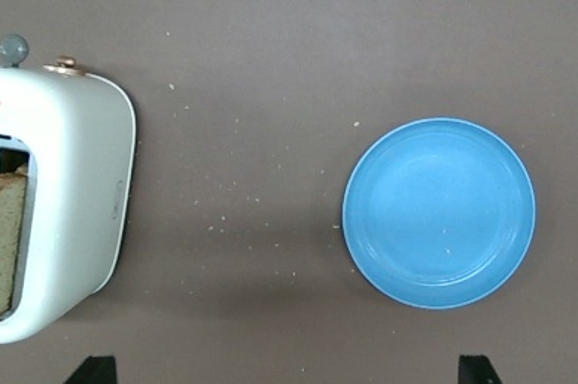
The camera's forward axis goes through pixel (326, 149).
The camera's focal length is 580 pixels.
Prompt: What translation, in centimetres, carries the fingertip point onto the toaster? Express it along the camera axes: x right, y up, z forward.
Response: (-19.7, 8.5, 28.0)

